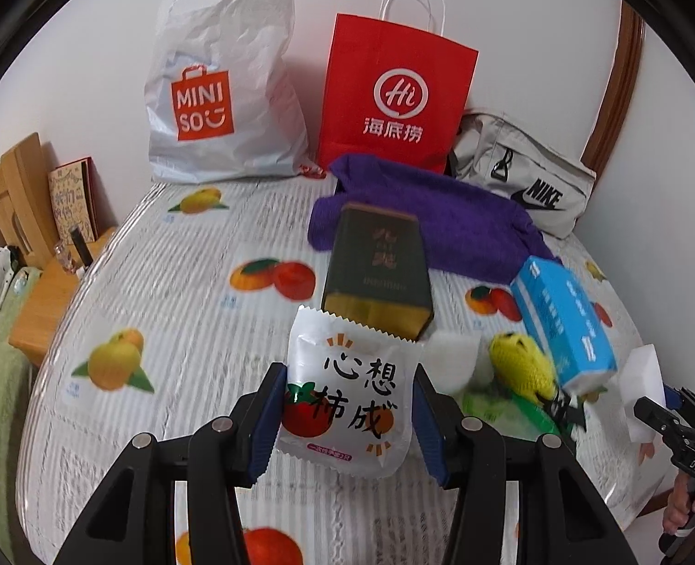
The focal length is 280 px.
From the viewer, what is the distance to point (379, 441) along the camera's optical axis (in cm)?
9.9

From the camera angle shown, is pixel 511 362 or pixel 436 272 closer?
pixel 511 362

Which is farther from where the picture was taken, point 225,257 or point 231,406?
point 225,257

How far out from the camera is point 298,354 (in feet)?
0.356

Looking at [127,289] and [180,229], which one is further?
[180,229]

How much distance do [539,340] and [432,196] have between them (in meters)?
0.289

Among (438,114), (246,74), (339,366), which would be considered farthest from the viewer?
(438,114)

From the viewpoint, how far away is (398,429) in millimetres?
102

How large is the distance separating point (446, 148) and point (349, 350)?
1.464 feet

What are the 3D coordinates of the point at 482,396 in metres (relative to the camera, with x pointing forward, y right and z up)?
(0.180, 0.101, -0.083)

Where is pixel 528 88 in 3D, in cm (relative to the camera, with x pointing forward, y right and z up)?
(42.6, 40.5, 44.7)

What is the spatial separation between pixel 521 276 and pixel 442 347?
205 millimetres

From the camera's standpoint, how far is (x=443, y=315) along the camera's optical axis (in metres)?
0.271

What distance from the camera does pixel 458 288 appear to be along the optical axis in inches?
11.92

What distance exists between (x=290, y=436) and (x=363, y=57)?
17.60 inches

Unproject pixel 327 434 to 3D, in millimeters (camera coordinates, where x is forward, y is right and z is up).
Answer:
(99, -8, -59)

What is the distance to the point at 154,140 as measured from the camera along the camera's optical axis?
0.987 ft

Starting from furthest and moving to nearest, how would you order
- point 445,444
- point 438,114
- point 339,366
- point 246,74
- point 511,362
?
point 438,114 > point 246,74 > point 511,362 > point 339,366 > point 445,444

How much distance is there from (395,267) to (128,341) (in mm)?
234

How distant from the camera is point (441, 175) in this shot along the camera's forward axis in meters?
0.441

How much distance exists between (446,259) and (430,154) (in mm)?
238

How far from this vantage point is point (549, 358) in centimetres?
22.8

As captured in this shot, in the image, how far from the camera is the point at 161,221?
0.984ft
